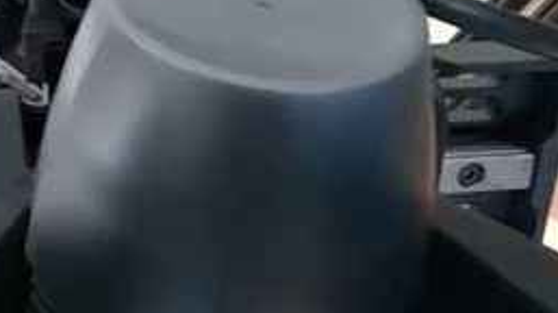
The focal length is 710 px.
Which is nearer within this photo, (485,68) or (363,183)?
(363,183)

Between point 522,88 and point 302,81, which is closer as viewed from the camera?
point 302,81

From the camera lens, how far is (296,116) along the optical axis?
0.071m

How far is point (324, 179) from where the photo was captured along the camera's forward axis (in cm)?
7.4

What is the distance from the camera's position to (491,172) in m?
0.174

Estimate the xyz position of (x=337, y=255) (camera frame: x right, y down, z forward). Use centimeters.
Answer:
(0.6, 1.0, 7.8)

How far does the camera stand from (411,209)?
8.4 cm

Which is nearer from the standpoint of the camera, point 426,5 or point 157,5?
point 157,5

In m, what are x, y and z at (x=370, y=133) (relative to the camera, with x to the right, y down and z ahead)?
(0.009, -0.003, 0.076)

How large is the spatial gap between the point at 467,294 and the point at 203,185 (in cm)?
3.4

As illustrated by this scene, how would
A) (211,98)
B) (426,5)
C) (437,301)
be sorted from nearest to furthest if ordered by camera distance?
(211,98)
(437,301)
(426,5)

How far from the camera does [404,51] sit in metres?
0.079

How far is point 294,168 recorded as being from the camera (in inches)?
2.86

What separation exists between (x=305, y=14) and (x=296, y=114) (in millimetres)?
15

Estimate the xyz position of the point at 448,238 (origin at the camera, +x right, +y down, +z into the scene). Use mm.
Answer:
(19, 9, 90)

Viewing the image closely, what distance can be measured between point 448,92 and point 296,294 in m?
0.104

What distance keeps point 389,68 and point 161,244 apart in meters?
0.030

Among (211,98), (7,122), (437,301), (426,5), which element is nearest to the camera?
(211,98)

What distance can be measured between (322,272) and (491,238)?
0.023m

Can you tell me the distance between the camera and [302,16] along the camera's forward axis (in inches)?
3.12

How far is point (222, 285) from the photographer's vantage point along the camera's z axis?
0.250 feet

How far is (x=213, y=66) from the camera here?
69mm
